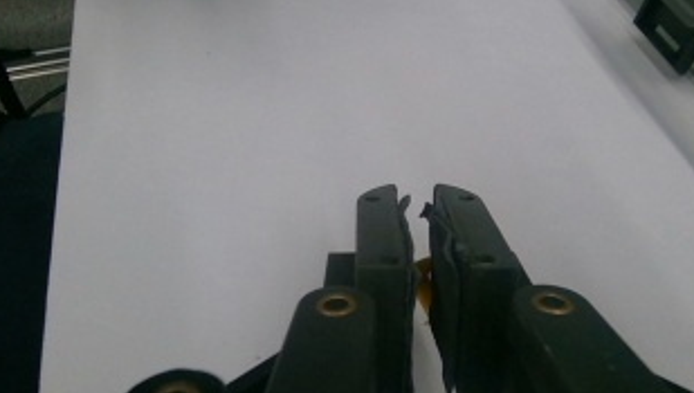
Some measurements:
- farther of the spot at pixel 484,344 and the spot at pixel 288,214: spot at pixel 288,214
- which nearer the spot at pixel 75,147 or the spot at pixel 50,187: spot at pixel 75,147
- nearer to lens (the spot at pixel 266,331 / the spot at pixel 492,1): spot at pixel 266,331
